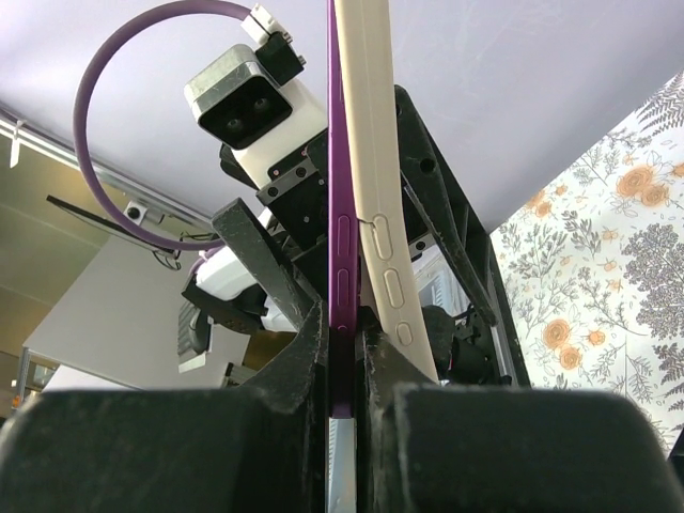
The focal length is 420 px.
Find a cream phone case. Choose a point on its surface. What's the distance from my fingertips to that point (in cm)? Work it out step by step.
Where the fingertips would meet: pixel (341, 315), depth: about 14.9 cm
Cream phone case: pixel (364, 34), depth: about 9.3 cm
Forward = object depth - fingertip depth = 9.3 - 14.9 = -5.6 cm
Right of the fingertips: about 0.6 cm
Down from the fingertips: about -7.0 cm
Straight-line distance = sqrt(forward^2 + right^2 + down^2) = sqrt((-5.6)^2 + 0.6^2 + (-7.0)^2) = 9.0 cm
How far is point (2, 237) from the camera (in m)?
2.92
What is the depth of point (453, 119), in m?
0.68
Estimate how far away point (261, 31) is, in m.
0.20
